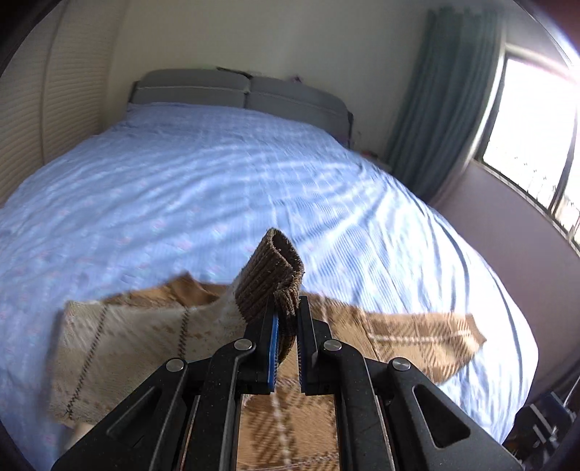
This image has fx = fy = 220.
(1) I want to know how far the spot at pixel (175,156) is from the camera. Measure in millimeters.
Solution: 576 mm.
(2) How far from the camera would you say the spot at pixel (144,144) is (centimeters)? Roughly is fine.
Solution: 64 cm.
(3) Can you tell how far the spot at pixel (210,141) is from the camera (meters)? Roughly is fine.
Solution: 0.77 m.
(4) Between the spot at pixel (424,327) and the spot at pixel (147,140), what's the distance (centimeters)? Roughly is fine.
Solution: 104 cm.
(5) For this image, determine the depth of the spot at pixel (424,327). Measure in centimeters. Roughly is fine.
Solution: 31 cm.
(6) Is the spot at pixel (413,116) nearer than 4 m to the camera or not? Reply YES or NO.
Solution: YES.
